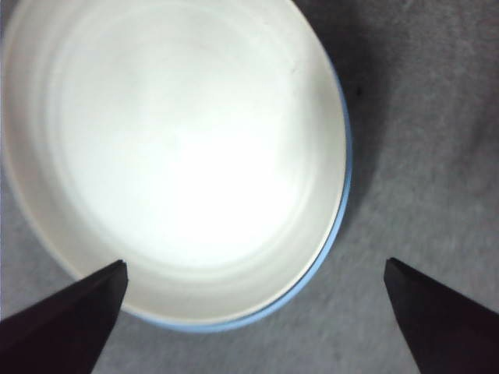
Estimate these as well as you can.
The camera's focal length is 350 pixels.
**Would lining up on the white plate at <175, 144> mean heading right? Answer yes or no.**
no

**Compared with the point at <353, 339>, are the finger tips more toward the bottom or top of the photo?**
top

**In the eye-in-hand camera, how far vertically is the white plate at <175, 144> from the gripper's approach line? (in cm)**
up: 1.8 cm

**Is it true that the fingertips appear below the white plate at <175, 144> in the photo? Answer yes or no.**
yes

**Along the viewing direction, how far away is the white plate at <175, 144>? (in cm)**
21.7 cm

